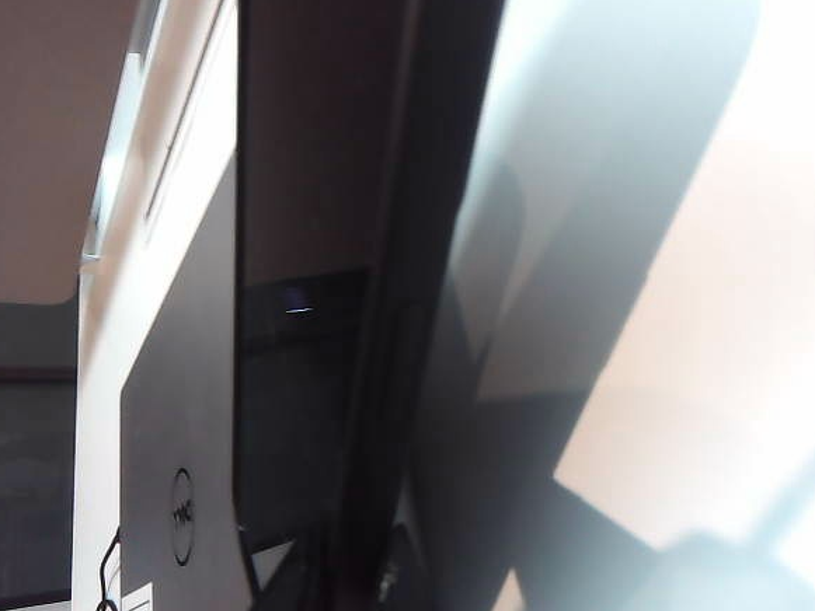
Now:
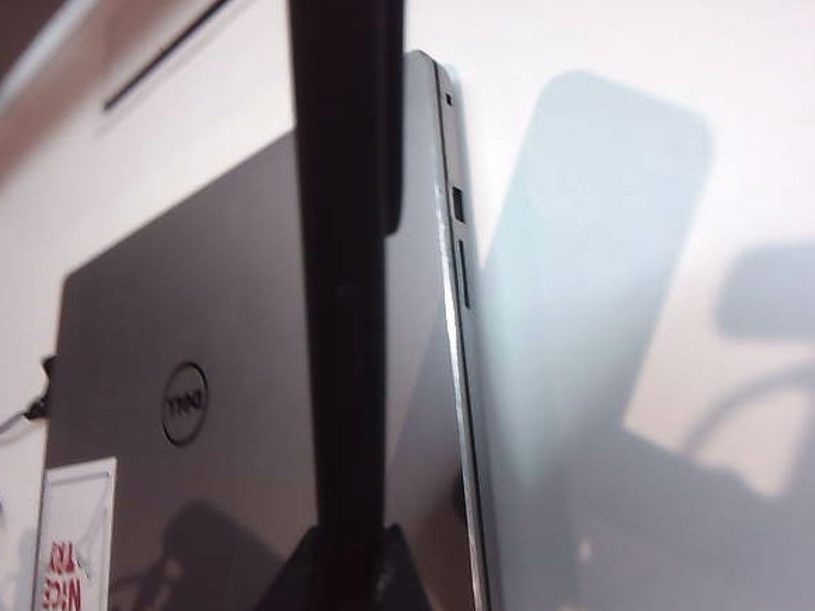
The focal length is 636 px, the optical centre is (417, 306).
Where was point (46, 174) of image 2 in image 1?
[124, 295]
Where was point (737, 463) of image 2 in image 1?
[737, 549]
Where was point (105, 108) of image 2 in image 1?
[146, 218]
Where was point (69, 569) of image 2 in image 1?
out of view
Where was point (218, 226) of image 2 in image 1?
[187, 312]
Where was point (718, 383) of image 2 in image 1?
[680, 403]
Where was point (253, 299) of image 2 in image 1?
[210, 386]
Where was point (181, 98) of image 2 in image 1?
[182, 190]
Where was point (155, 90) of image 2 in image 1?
[168, 189]
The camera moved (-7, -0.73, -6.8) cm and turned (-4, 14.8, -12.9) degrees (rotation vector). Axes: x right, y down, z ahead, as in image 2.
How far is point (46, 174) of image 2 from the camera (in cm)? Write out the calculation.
In image 1: (124, 295)
Lens distortion: small
Without the rotation = (124, 295) rotated by (4, -14.8, 12.9) degrees = (-92, 147)
Disparity in x = -92 - 46 = -138 px
Pixels from centre = -92 - 417 = -509 px
Depth = (focal length × move right - pixels from centre × move ahead) / disparity = (636 × (-7) - (-509) × (-6.8)) / (-138) = (-4452 - 3461.2) / (-138) = -7913.2 / (-138) = 57.3 cm
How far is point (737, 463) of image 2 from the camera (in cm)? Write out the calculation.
In image 1: (737, 549)
Lens distortion: small
Without the rotation = (737, 549) rotated by (4, -14.8, 12.9) degrees = (498, 524)
Disparity in x = 498 - 737 = -239 px
Pixels from centre = 498 - 417 = 81 px
Depth = (focal length × move right - pixels from centre × move ahead) / disparity = (636 × (-7) - 81 × (-6.8)) / (-239) = (-4452 - (-550.8)) / (-239) = -3901.2 / (-239) = 16.3 cm
